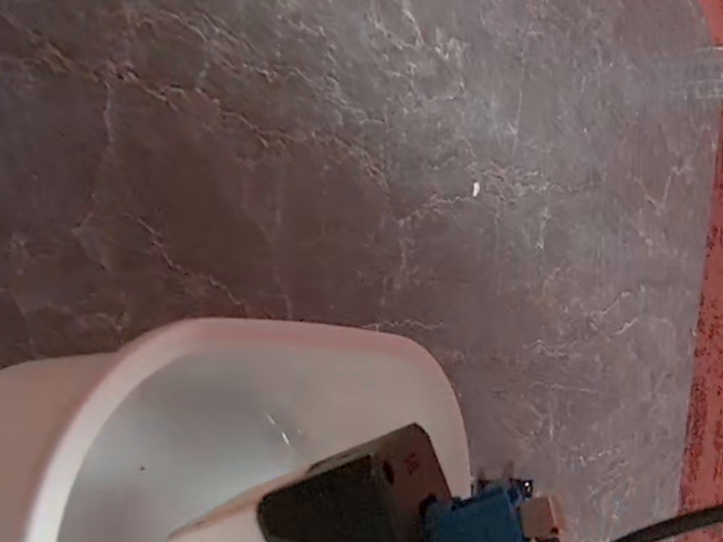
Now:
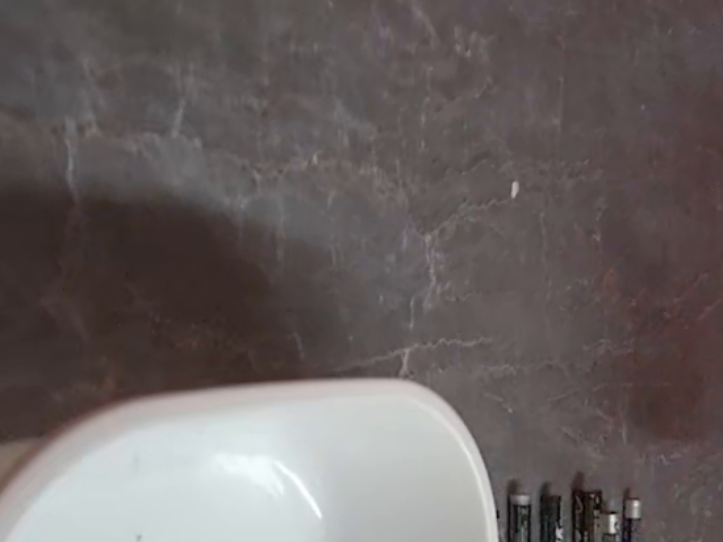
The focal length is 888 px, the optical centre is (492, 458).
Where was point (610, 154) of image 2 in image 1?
[555, 169]
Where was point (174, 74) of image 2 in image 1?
[201, 35]
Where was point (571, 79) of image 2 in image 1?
[528, 95]
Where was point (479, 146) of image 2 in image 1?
[449, 144]
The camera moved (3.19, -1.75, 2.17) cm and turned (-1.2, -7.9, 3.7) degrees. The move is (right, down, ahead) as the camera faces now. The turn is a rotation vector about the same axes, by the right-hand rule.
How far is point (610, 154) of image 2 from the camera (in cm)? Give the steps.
Same point in image 1: (555, 169)
Lens distortion: small, but non-square pixels can throw off triangulation
Depth: about 47.1 cm
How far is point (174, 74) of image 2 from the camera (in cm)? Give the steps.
Same point in image 1: (201, 35)
Lens distortion: small, but non-square pixels can throw off triangulation
Depth: about 24.6 cm
